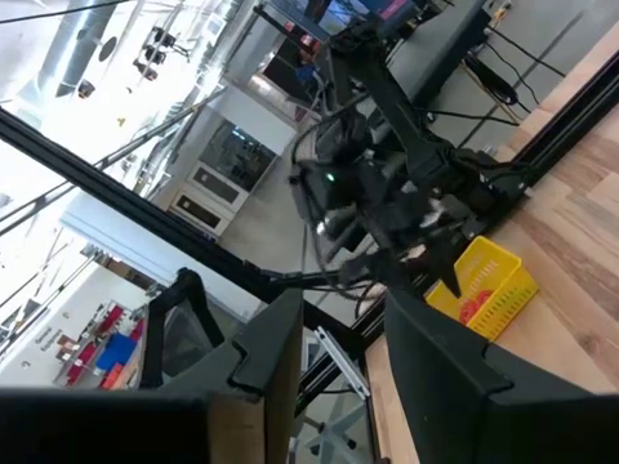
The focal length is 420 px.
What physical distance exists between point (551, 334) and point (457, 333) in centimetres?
49.8

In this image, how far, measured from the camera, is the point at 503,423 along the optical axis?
0.175 feet

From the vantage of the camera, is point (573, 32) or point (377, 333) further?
point (573, 32)

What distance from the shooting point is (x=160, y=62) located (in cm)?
419.2

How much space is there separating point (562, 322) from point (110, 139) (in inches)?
174.45

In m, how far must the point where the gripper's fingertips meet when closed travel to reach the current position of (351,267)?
0.372

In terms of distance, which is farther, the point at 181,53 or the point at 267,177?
the point at 267,177

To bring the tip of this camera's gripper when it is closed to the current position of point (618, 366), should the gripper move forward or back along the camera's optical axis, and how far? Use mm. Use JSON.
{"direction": "forward", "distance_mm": 300}

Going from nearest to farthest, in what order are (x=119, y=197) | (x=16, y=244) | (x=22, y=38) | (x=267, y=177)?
(x=119, y=197), (x=22, y=38), (x=16, y=244), (x=267, y=177)

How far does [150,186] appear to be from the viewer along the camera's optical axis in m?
4.636

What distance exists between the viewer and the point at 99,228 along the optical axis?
12.391 feet

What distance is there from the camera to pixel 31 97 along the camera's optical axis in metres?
3.324

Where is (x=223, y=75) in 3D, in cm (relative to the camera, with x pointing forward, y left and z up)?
(475.8, 98.2, 178.9)

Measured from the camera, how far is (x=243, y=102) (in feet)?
16.142

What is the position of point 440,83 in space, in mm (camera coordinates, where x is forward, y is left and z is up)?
(1042, -325, 371)

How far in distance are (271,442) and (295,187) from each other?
1.482 feet

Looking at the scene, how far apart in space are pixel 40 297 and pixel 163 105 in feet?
7.862

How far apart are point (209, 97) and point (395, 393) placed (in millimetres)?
4744

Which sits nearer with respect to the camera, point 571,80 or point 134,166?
point 571,80

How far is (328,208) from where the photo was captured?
484 mm

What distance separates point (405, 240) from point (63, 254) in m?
4.709

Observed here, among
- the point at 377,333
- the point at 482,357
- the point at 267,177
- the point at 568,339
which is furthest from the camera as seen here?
the point at 267,177

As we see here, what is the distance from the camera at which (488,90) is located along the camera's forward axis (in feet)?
4.920

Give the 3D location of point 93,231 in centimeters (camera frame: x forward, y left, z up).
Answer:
(376.6, 196.8, 0.6)

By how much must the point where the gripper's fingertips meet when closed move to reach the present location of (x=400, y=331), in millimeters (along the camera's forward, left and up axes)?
(-19, -10, -3)

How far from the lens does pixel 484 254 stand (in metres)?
0.622

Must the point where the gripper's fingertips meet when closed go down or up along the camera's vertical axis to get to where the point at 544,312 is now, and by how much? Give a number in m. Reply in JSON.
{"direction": "down", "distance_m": 0.081}
